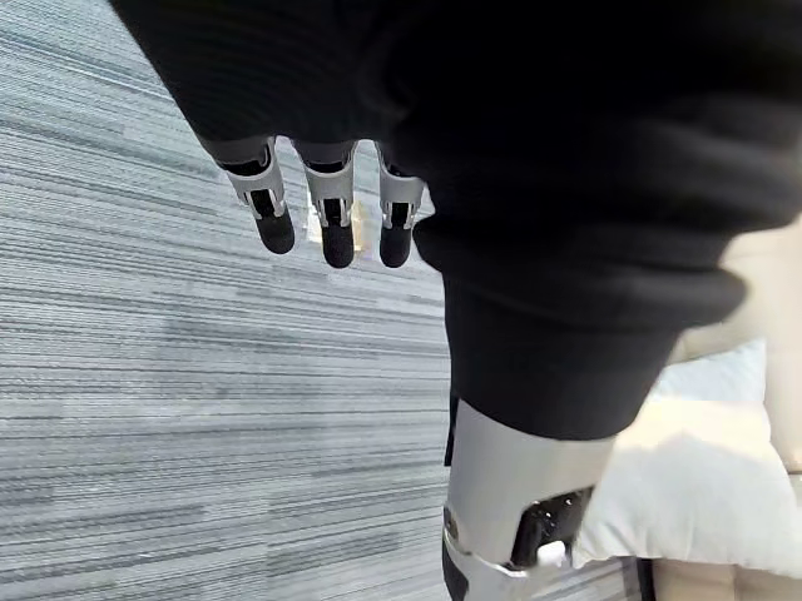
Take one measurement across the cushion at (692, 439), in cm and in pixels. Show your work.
True size: about 37.7 cm
Edges: (687, 560), (696, 361)
Apparent size = sqrt((696 - 687)^2 + (560 - 361)^2) = 199 px
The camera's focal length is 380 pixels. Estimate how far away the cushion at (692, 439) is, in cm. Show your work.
Depth = focal length * true size / apparent size = 380 * 37.7 / 199 = 72.0 cm
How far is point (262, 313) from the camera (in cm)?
55.5
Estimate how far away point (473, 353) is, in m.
0.07
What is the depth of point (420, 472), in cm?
62.0
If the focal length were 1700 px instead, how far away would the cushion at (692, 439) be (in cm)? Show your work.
Depth = focal length * true size / apparent size = 1700 * 37.7 / 199 = 322.1 cm
